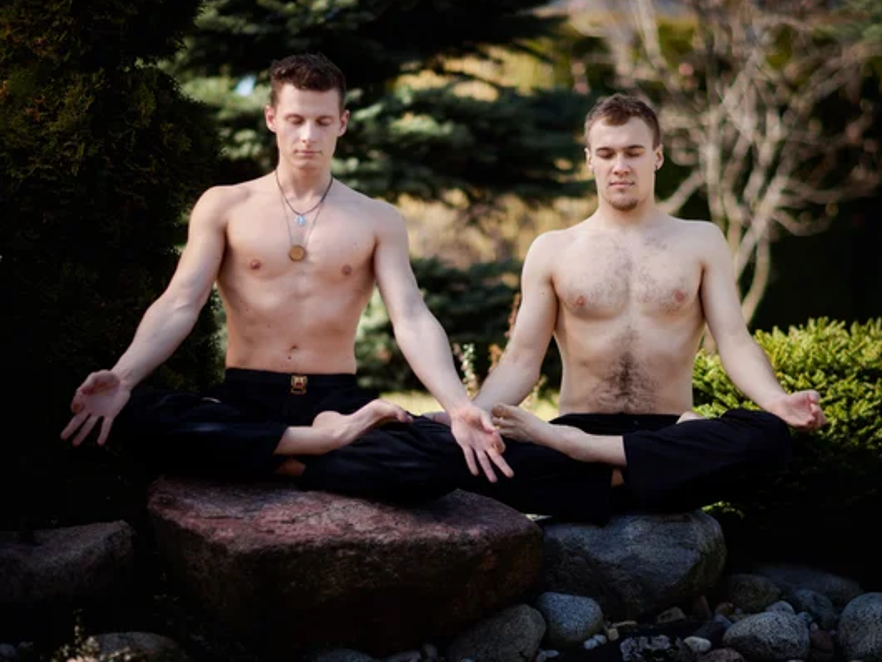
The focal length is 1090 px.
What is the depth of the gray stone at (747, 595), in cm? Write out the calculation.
Edges: (721, 593), (781, 593)
Physical size ~ 22.5 cm
Apparent size = 781 - 721 = 60 px
Distance = focal length * physical size / apparent size = 1090 * 22.5 / 60 = 408.8 cm
